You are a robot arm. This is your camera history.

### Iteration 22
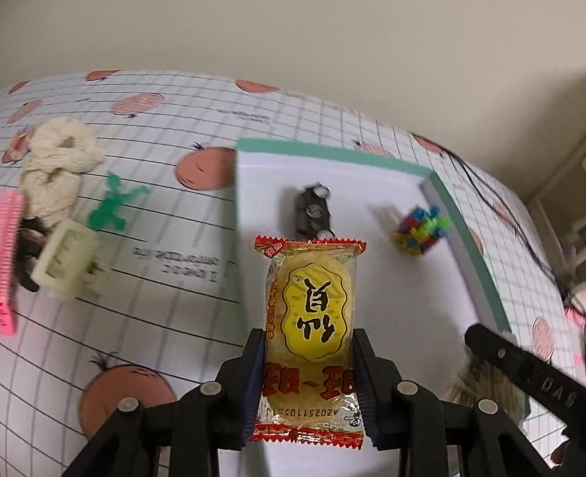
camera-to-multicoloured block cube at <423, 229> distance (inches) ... 8.5
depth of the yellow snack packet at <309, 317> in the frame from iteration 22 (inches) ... 4.3

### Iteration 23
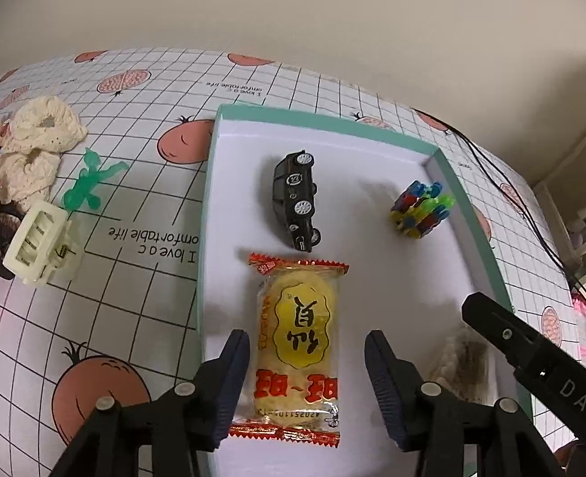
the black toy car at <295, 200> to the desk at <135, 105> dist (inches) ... 8.6
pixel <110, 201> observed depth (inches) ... 6.8
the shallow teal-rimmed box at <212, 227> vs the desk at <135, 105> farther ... desk
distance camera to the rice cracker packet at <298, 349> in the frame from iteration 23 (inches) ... 4.8

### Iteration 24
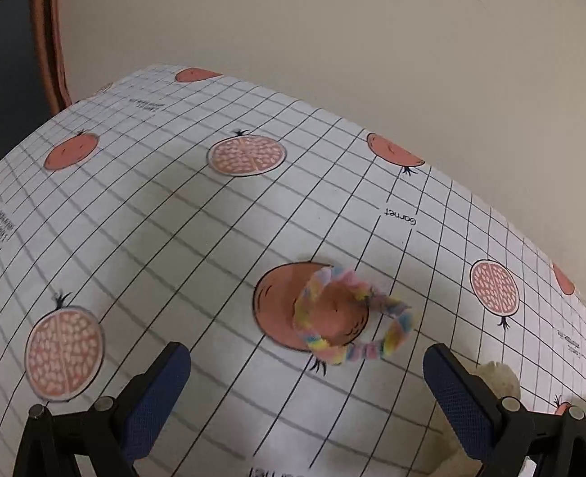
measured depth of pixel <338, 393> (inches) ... 5.3

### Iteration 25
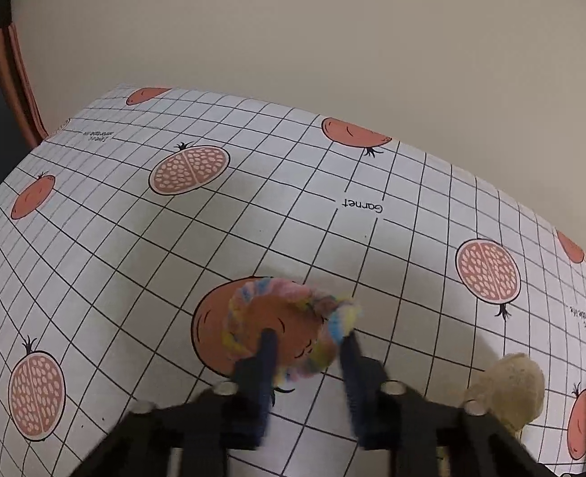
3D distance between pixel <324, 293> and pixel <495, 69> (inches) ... 11.3
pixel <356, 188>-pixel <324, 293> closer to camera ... pixel <324, 293>

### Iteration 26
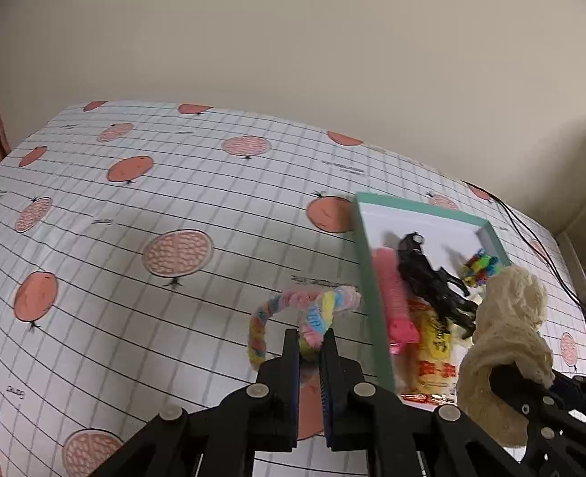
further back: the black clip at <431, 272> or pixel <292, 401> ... black clip at <431, 272>
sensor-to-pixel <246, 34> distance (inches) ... 16.4

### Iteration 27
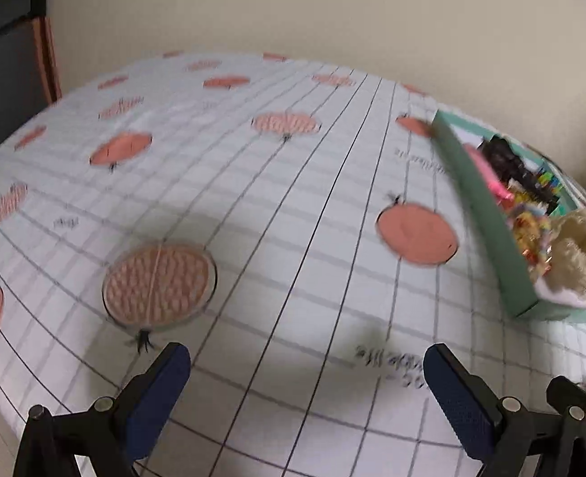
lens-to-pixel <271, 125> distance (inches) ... 10.8
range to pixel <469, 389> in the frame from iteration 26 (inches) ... 4.5
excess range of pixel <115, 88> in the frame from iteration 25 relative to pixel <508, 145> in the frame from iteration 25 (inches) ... 5.4
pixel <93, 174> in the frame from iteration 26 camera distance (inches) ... 12.7
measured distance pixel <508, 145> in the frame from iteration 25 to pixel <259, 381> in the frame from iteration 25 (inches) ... 12.4
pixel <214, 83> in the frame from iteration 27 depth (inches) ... 14.5
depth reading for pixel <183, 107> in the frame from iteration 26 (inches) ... 18.7
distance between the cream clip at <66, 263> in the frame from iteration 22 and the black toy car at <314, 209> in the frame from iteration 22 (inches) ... 7.1
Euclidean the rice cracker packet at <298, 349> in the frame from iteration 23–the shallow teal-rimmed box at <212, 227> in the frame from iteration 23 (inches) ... 3.9
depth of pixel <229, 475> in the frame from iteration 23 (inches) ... 4.0
